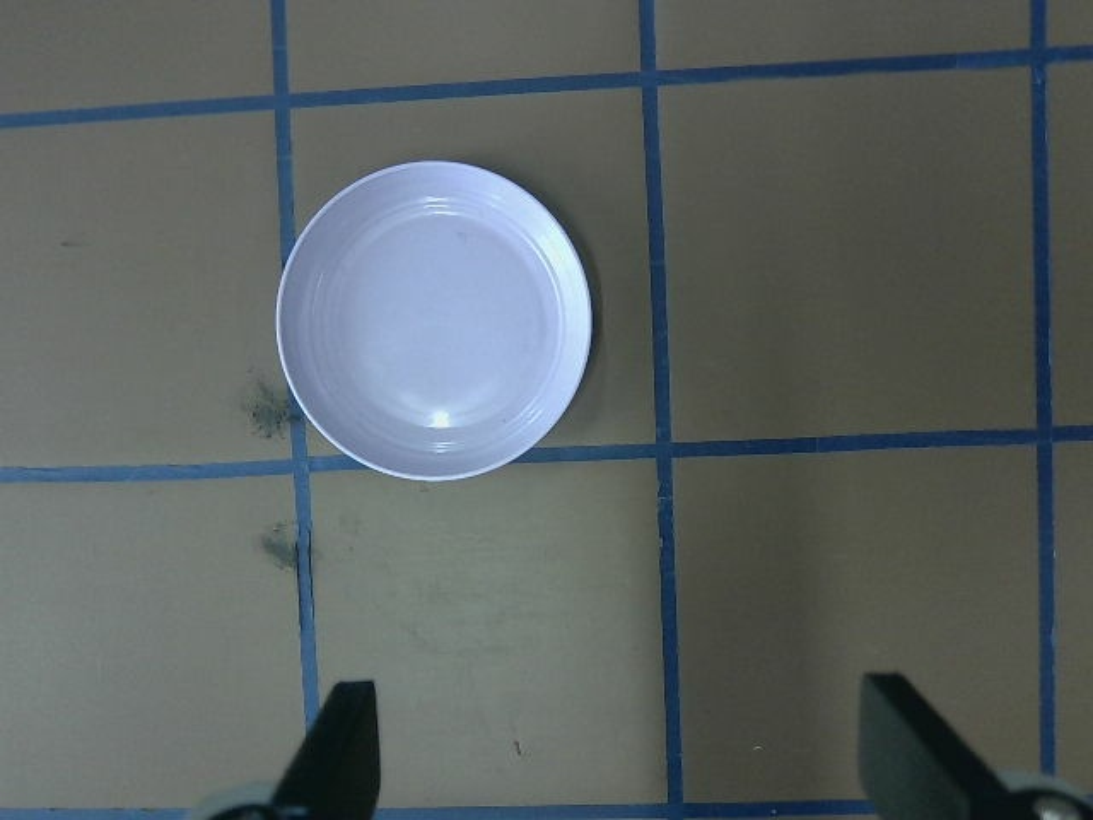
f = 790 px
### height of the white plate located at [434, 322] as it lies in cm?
2.1 cm

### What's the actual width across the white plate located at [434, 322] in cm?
19.7 cm

